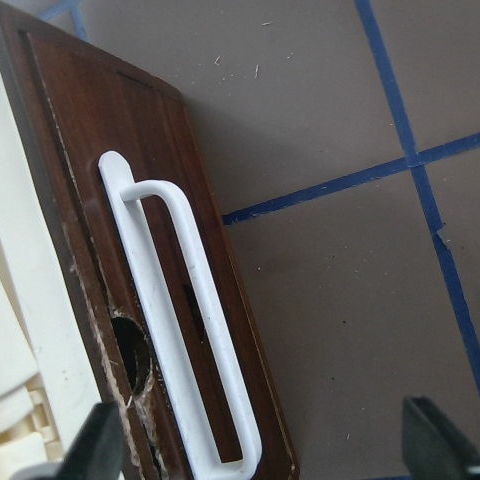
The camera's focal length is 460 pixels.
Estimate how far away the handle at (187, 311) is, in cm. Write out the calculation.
Real size ≈ 3.8 cm
Edge pixels: (148, 324), (219, 302)
Size in the image = √((219 − 148)² + (324 − 302)²) = 74 px
Distance = focal length × real size ÷ size in the image = 460 × 3.8 ÷ 74 = 23.6 cm
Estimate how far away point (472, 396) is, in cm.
34.4
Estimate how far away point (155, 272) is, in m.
0.251
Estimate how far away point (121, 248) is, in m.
0.235
